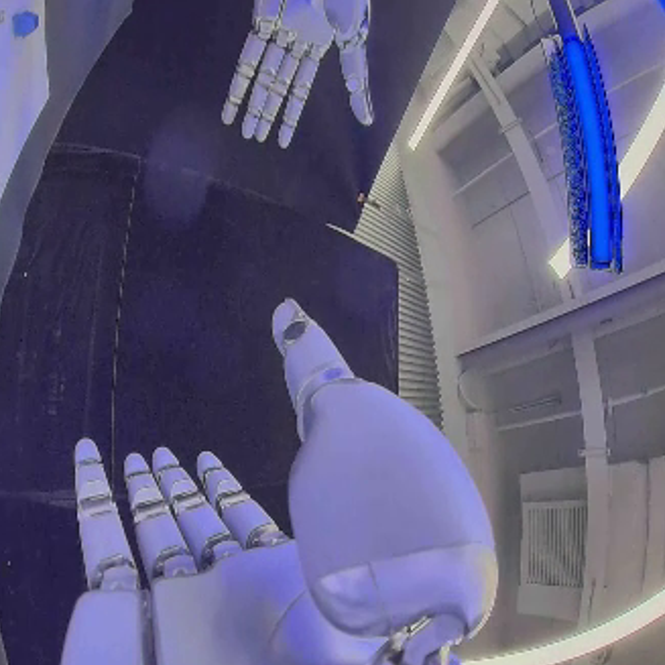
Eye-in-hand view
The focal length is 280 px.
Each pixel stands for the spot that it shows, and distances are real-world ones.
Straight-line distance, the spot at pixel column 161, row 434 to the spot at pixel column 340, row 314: 29 inches.
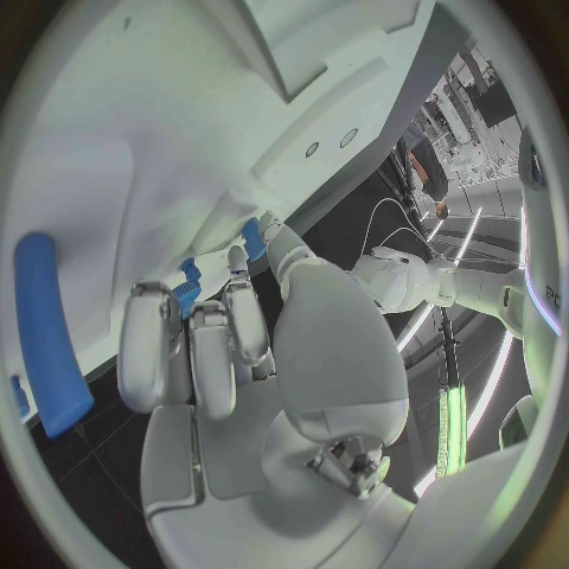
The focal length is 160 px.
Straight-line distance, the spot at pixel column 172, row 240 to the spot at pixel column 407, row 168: 30 inches.
